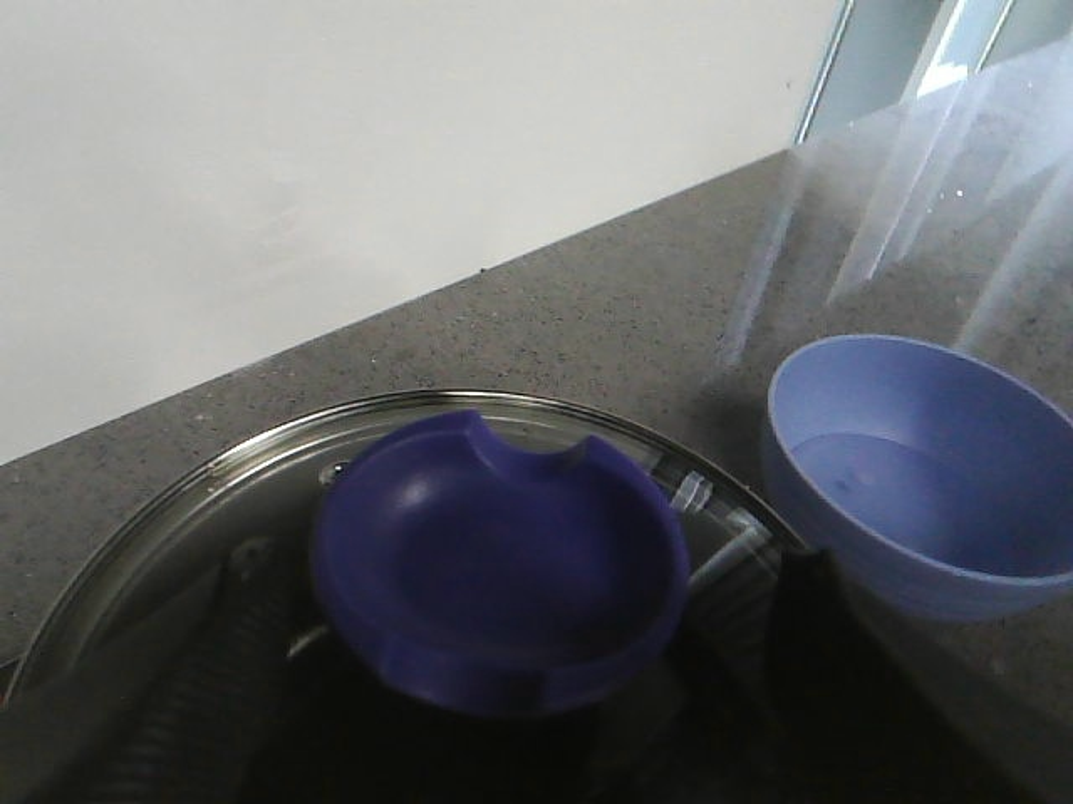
Q: For a two-finger grasp, how wide is the dark blue knob, in cm? No need to be exact.
A: About 6 cm.
Q: Depth to the dark blue knob, please. I need it in cm. No need to be exact.
A: The depth is 14 cm.
